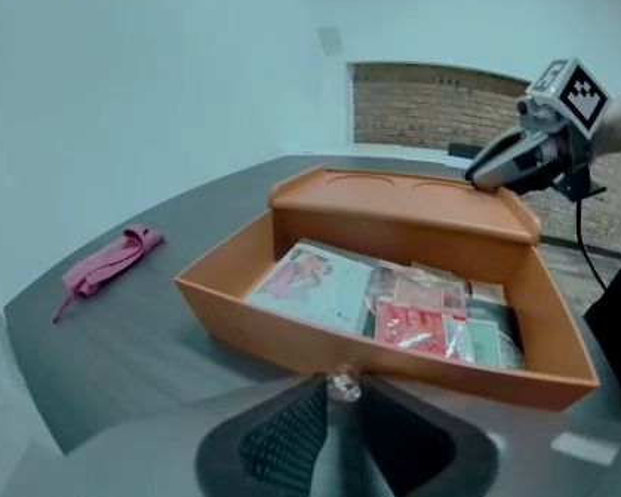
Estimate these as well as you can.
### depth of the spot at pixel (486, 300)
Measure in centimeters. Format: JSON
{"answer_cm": 14.2}

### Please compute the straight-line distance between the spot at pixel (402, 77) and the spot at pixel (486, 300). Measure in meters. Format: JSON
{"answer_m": 1.827}

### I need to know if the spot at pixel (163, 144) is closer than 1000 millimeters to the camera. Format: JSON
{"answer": true}

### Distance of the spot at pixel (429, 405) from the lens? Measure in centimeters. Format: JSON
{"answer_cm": 6.1}

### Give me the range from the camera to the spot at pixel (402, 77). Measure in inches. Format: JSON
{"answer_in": 52.8}

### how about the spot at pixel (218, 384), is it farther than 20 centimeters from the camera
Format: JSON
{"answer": false}

